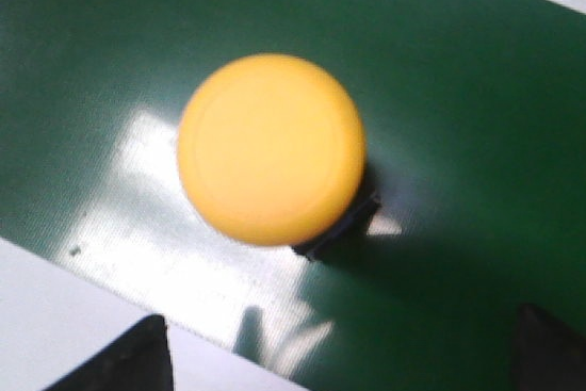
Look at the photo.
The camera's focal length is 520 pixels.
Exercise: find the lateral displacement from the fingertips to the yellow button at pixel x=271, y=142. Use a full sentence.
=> The lateral offset of the yellow button at pixel x=271, y=142 from the gripper fingertips is 14 mm to the left.
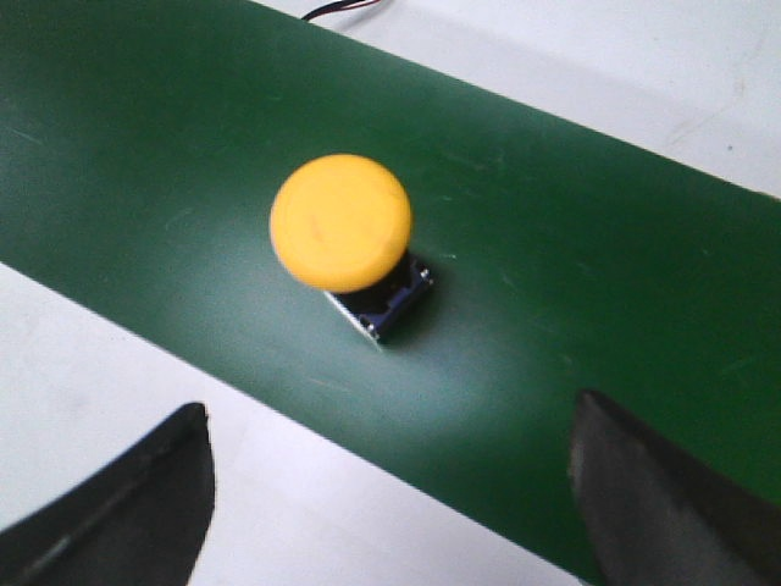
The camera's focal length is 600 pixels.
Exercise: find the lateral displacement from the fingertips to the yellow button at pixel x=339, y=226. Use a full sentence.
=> The lateral offset of the yellow button at pixel x=339, y=226 from the gripper fingertips is 13 mm to the left.
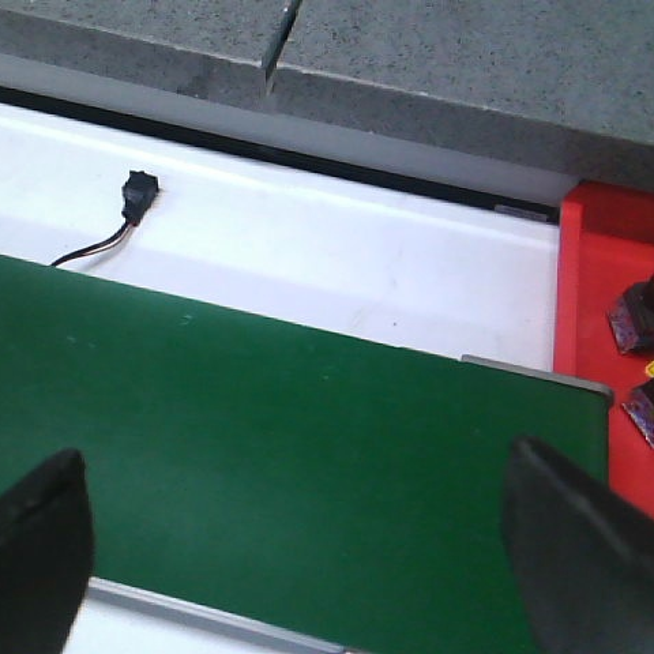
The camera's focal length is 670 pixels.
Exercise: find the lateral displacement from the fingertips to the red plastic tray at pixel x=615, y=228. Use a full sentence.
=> The lateral offset of the red plastic tray at pixel x=615, y=228 from the gripper fingertips is 222 mm to the right.
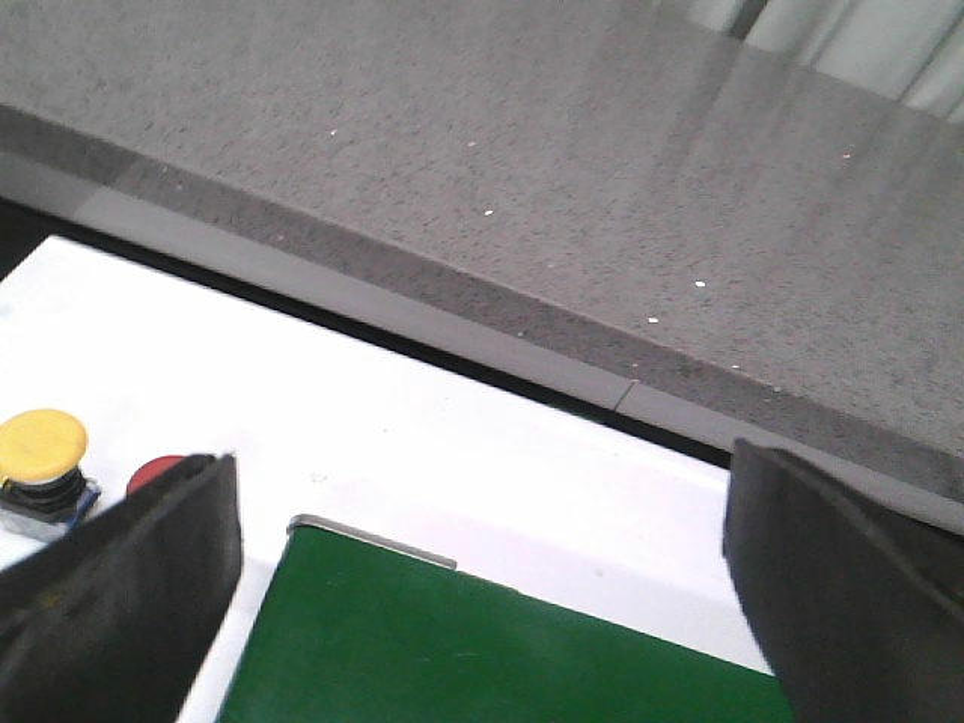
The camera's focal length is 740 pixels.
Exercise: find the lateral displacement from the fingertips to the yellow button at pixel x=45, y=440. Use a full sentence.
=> The lateral offset of the yellow button at pixel x=45, y=440 from the gripper fingertips is 194 mm to the left.
